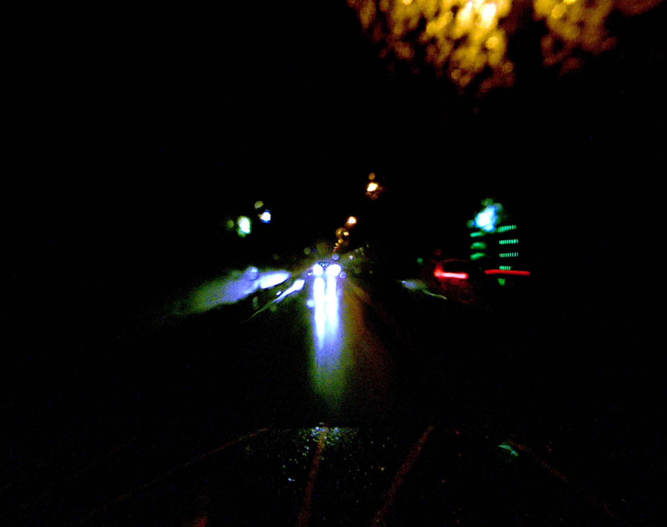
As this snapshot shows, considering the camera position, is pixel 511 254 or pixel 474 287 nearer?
pixel 474 287

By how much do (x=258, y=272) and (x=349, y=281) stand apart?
1168cm

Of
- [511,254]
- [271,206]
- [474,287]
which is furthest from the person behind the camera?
[271,206]

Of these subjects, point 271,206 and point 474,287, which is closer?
point 474,287

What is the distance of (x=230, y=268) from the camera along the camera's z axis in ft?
38.8

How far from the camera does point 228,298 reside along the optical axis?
1093 centimetres

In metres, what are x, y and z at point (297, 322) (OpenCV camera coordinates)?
(-1.04, 1.67, 8.94)

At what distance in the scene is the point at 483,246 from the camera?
13.9 meters

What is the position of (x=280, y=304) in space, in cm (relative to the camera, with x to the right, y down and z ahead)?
(-217, 167, 1275)

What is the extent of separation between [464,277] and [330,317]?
4271 millimetres

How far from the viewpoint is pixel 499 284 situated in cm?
557

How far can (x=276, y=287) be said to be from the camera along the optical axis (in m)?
19.0

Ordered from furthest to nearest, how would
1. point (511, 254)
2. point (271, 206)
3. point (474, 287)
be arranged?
point (271, 206), point (511, 254), point (474, 287)

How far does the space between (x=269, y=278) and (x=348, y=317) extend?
9.90m

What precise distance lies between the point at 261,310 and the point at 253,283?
4.76 m

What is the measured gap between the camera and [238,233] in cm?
1262

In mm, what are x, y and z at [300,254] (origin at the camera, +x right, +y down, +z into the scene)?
(-4283, -1197, 40846)

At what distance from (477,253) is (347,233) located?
21816mm

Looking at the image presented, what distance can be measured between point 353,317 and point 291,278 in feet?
66.5

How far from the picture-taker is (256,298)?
13.6 meters

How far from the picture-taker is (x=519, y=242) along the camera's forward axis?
11.4 m

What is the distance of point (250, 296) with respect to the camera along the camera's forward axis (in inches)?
543
